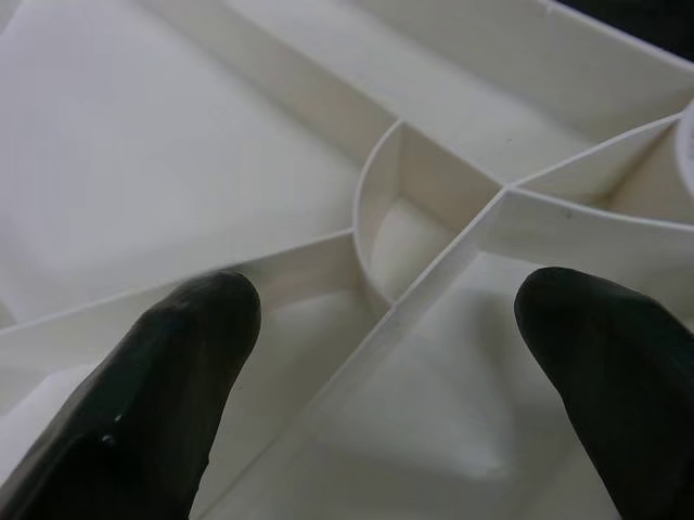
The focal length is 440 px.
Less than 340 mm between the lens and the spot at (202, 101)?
Yes.
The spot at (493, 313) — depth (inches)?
The z-distance from the camera to the spot at (493, 313) is 4.2 in.
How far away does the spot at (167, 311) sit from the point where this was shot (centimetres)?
Seen from the camera, the spot at (167, 311) lies at a depth of 7.2 cm.
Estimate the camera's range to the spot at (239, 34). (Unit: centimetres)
The spot at (239, 34) has a depth from the camera of 16.0 cm.
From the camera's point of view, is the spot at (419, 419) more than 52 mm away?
Yes.
